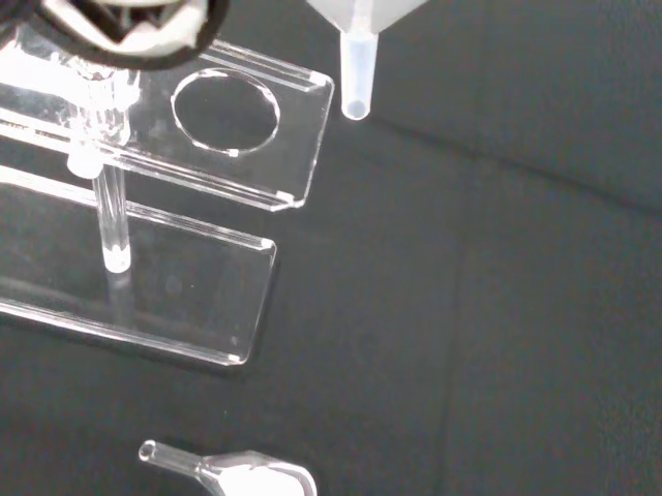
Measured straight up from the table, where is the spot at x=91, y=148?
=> Its height is 18.1 centimeters.
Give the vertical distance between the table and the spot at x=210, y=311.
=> It's 0.0 centimeters up.
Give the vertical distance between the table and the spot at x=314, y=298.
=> Its height is 0.0 centimeters.
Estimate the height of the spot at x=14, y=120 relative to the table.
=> Its height is 18.4 centimeters.
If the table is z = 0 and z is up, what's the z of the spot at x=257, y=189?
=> Its height is 18.5 centimeters.
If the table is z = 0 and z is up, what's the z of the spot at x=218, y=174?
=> It's 18.5 centimeters up.
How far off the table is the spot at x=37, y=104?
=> It's 18.7 centimeters up.
